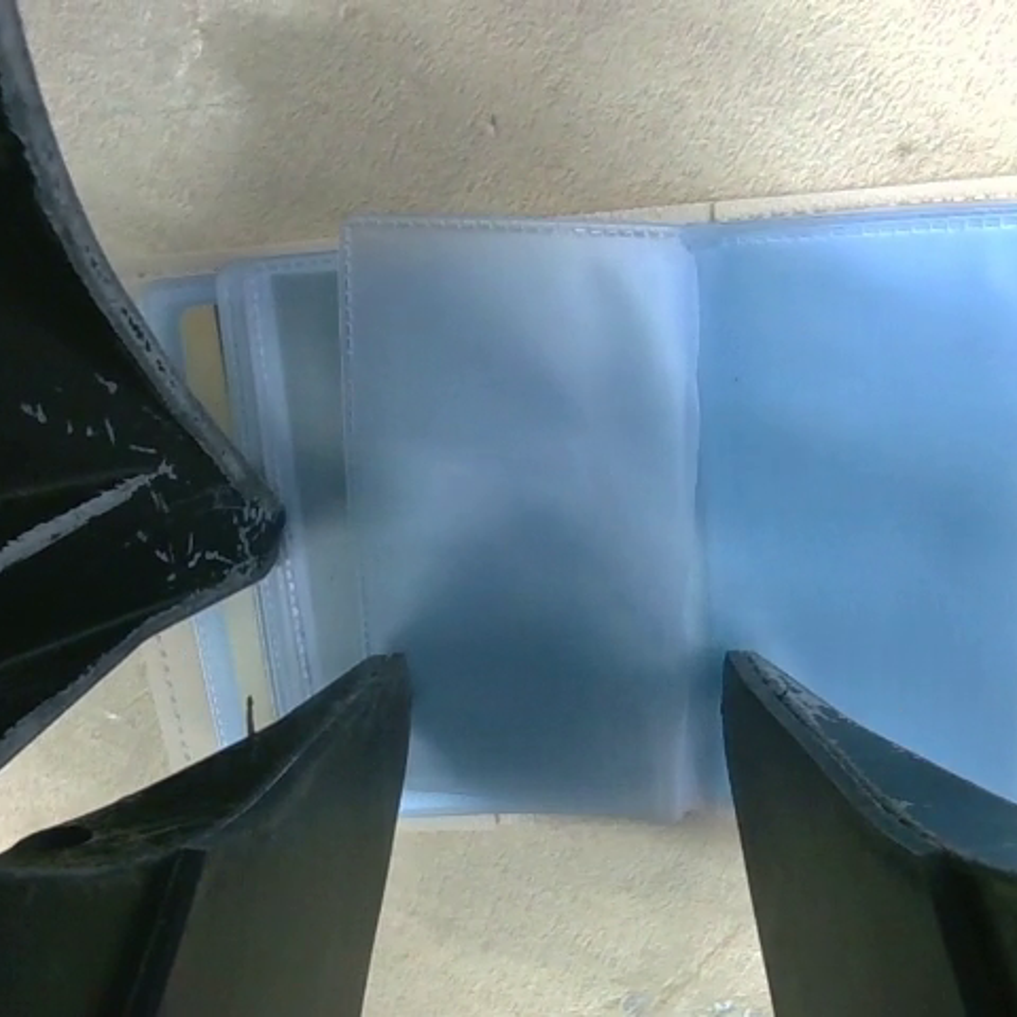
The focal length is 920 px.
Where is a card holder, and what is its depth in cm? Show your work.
Location: (888, 467)
Endpoints: (661, 217), (671, 817)
Apparent size = sqrt((671 - 661)^2 + (817 - 217)^2) = 600 px
Physical size: about 9.8 cm
Distance = focal length * physical size / apparent size = 920 * 9.8 / 600 = 15.0 cm
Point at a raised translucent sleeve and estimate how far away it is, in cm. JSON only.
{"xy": [518, 467], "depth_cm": 13.9}
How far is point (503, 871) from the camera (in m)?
0.172
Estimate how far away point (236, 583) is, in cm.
13.6
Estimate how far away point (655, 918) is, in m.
0.172
